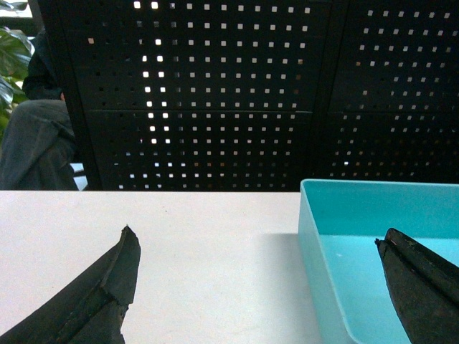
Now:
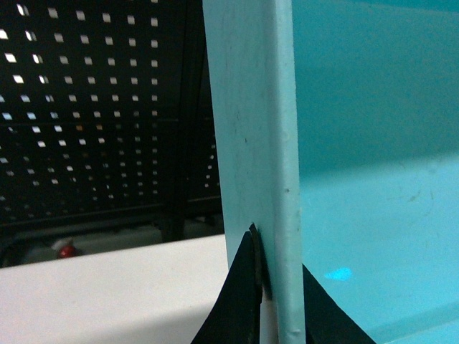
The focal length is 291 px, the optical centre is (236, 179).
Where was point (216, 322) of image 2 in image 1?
on the gripper
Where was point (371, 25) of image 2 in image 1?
out of view
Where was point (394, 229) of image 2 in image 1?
out of view
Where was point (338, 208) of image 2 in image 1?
out of view
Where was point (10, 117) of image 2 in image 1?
[208, 90]
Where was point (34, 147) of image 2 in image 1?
[217, 115]
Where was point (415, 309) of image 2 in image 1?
out of view
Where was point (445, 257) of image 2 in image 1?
out of view
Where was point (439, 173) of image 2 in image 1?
out of view
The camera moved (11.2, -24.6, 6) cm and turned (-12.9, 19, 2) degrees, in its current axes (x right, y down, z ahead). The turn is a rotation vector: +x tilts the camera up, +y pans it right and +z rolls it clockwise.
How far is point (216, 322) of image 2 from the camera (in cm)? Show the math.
Match in image 1: it moves with the camera, so can't triangulate
Estimated depth ≈ 6.3 cm
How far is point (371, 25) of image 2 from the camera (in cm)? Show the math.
Match in image 1: out of view, so can't triangulate
Estimated depth ≈ 18.2 cm
